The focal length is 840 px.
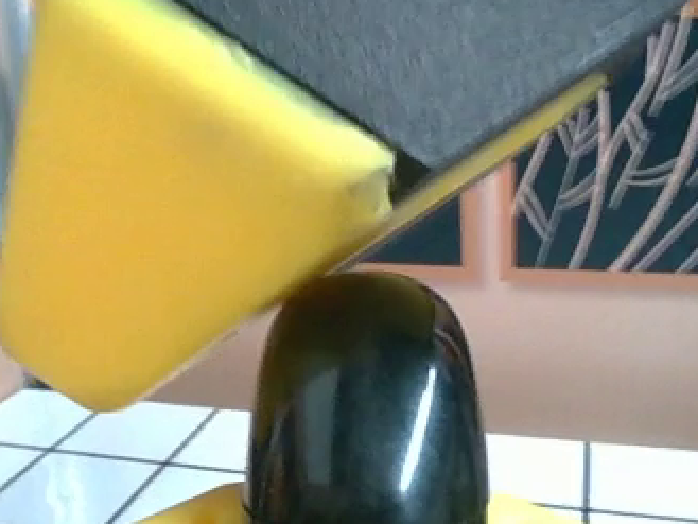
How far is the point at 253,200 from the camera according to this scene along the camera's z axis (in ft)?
0.221

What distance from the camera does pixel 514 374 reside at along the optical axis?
2.327 ft

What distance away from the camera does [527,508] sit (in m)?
0.085

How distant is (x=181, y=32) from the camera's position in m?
0.064

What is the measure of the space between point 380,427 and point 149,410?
681mm

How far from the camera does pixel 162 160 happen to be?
0.222 ft

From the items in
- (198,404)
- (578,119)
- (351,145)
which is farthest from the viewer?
(198,404)

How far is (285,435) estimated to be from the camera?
69 millimetres

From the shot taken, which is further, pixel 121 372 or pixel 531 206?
pixel 531 206

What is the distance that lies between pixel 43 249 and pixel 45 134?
0.011m

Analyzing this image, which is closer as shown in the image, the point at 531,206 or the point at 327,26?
the point at 327,26

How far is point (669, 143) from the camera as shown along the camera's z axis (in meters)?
0.630

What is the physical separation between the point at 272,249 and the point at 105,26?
0.022 meters

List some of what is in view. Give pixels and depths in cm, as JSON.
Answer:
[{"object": "black earbud", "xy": [363, 418], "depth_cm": 6.8}]

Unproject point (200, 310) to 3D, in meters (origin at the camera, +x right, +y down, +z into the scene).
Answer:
(-0.013, 0.004, 0.074)

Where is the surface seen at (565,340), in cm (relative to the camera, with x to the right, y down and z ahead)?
(17.8, 6.4, 69.1)

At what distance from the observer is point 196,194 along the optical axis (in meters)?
0.068
